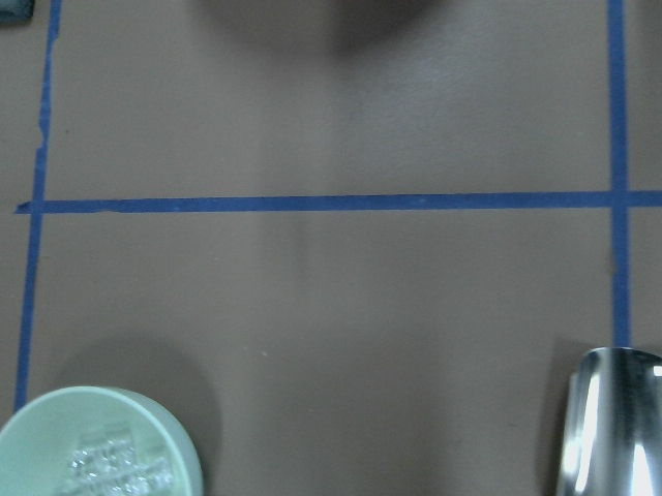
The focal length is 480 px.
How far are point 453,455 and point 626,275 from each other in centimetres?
15.2

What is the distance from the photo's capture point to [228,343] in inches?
12.84

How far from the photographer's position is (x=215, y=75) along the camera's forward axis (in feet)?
1.13

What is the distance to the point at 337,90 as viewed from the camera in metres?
0.33

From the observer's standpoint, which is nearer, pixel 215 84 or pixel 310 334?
pixel 310 334

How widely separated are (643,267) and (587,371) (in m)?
0.07

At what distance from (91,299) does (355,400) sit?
20.2 cm

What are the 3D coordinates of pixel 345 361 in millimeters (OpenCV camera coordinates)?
(9, 75, 312)

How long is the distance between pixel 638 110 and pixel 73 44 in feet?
1.32

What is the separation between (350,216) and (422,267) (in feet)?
0.19

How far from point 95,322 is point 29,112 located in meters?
0.17

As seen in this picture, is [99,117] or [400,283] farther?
[99,117]

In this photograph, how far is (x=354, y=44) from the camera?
13.00 inches

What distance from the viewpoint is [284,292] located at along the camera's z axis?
323mm

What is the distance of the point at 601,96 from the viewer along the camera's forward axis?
301 millimetres

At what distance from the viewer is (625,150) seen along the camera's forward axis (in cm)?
29.6

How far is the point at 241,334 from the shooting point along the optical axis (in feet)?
1.07

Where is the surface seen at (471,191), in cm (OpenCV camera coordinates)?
(9.0, -3.5, 30.9)

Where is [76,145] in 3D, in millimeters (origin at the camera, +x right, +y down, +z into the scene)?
(-192, -76, 359)

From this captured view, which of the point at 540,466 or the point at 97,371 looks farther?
the point at 97,371

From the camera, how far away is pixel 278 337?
32.1cm

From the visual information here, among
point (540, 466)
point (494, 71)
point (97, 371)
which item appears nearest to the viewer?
point (540, 466)

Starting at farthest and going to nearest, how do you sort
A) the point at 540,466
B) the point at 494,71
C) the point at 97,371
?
the point at 97,371, the point at 494,71, the point at 540,466
